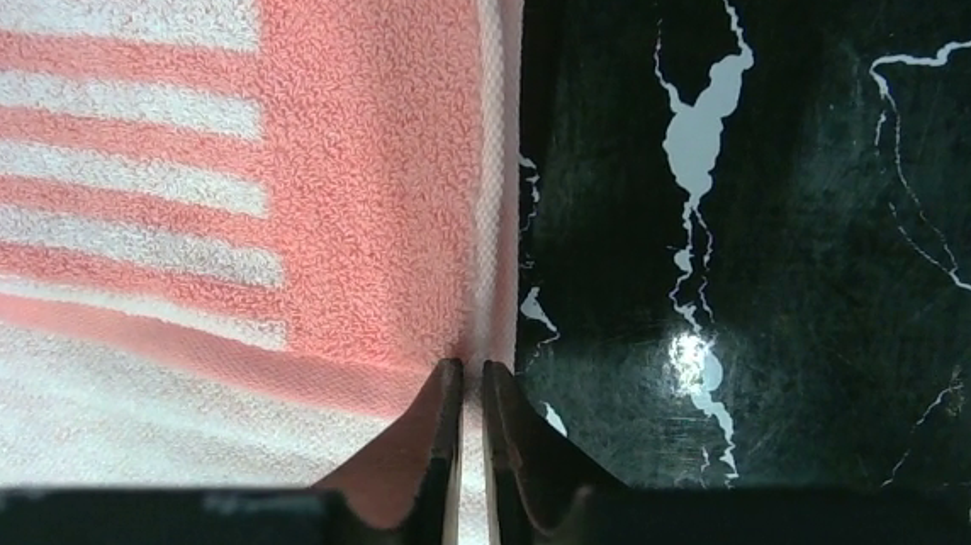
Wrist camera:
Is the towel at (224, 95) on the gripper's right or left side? I'm going with left.
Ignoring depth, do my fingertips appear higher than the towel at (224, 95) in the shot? No.
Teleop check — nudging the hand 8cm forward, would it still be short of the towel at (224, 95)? no
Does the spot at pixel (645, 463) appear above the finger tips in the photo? No.
